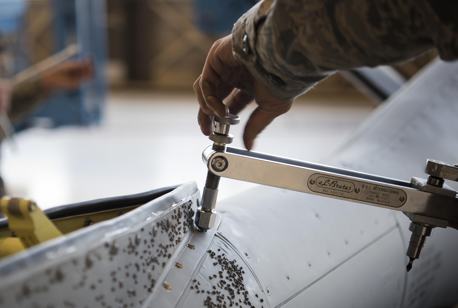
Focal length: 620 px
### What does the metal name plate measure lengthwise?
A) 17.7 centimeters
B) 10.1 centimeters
B

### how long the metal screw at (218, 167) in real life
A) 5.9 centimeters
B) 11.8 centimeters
B

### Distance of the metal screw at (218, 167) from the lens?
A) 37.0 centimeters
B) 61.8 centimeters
B

